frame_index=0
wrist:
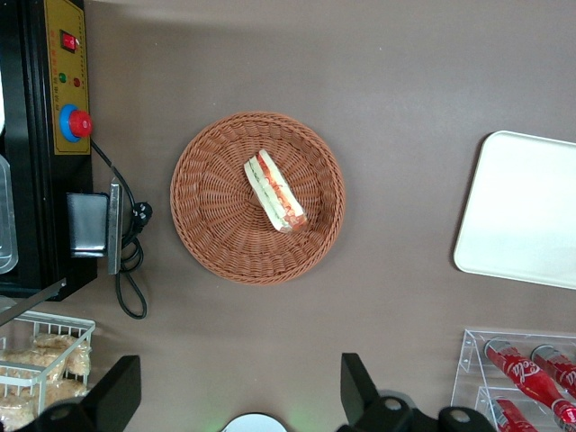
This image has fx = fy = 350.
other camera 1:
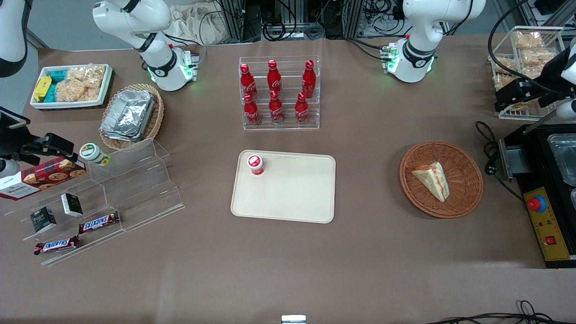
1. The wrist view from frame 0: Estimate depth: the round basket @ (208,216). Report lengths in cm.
61.9 centimeters
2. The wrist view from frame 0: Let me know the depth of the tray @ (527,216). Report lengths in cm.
64.1 centimeters
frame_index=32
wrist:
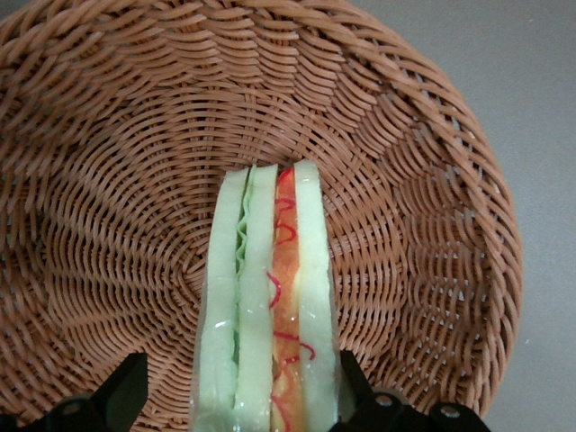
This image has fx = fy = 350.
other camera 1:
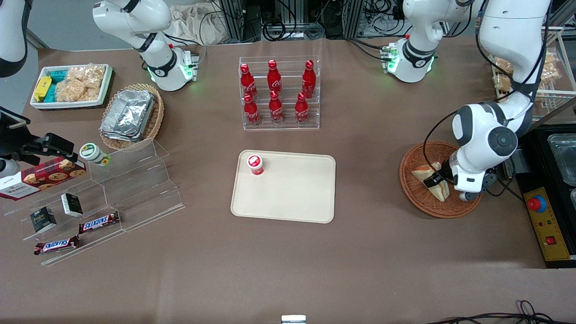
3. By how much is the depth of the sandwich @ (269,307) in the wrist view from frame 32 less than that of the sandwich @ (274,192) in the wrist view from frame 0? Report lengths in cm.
39.8 centimeters
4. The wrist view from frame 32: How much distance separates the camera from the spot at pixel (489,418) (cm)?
22.9 centimeters
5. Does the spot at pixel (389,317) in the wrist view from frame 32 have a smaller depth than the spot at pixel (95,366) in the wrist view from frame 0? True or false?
true
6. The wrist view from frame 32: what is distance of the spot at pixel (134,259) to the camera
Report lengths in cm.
20.2 centimeters
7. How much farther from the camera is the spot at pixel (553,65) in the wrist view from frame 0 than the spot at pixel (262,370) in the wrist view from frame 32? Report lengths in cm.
47.3 centimeters
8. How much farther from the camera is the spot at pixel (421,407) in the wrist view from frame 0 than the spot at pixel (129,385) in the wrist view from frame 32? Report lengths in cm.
58.6 centimeters
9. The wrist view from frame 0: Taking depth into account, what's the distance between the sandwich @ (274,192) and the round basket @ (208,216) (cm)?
15.4 centimeters
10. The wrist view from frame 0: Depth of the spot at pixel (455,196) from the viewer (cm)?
63.7 centimeters
